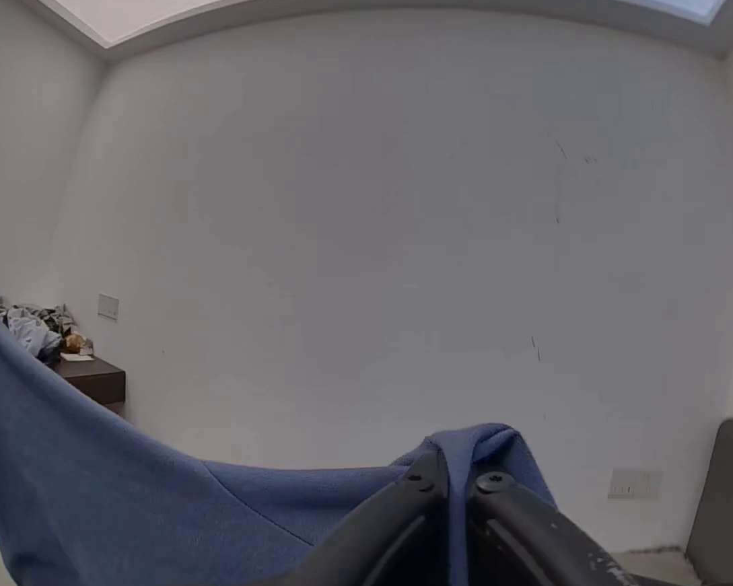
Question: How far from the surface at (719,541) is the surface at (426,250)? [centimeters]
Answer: It comes to 127.6cm.

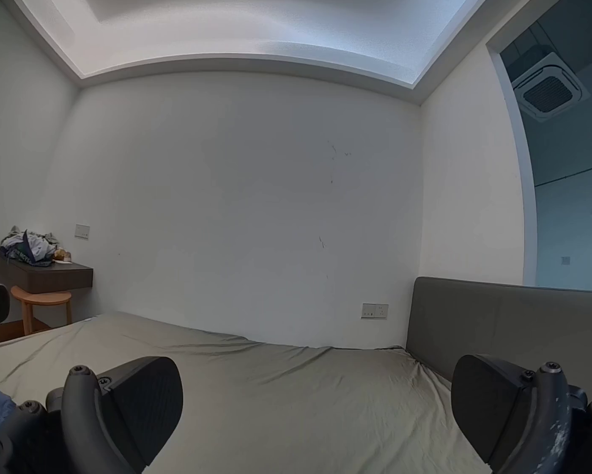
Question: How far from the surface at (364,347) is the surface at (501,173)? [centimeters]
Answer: It comes to 128.6cm.

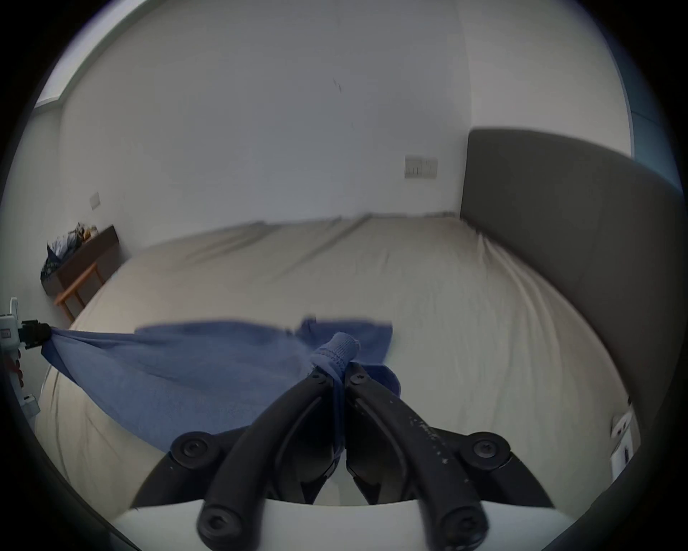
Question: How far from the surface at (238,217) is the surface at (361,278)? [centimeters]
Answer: It comes to 76.8cm.

